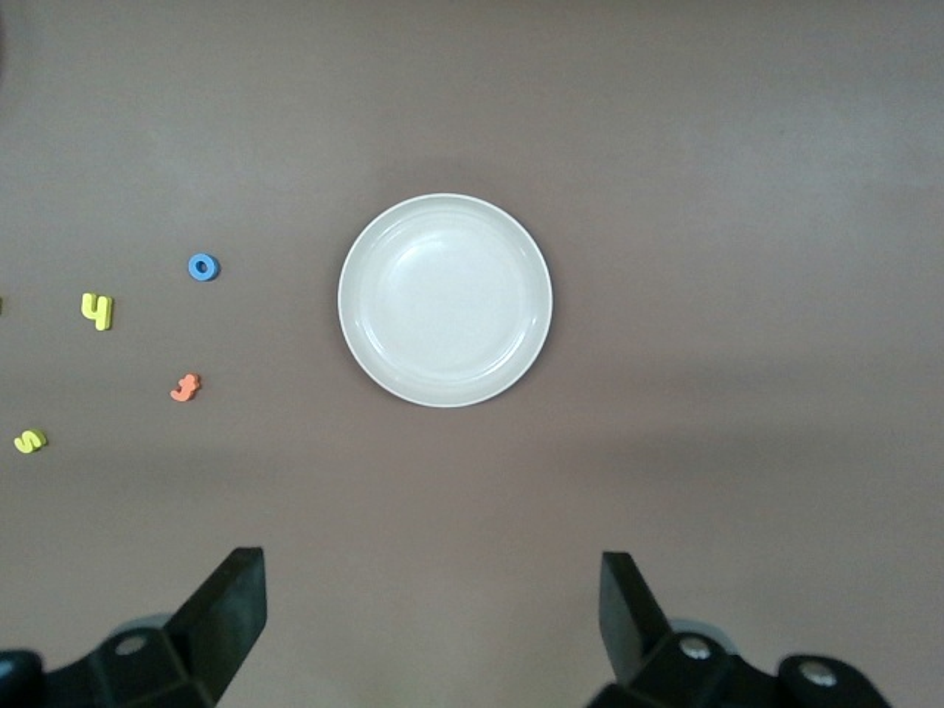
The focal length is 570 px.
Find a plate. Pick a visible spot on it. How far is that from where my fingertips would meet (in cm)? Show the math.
Where the fingertips would meet: at (438, 564), depth: about 16.4 cm
Plate: at (444, 291), depth: about 54.7 cm
Ahead = object depth - fingertip depth = 54.7 - 16.4 = 38.3 cm
Right of the fingertips: about -1.9 cm
Down from the fingertips: about -12.2 cm
Total distance = sqrt(ahead^2 + right^2 + down^2) = sqrt(38.3^2 + (-1.9)^2 + (-12.2)^2) = 40.2 cm
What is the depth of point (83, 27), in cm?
50.7
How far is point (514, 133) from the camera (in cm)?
52.5
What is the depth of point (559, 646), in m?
0.62
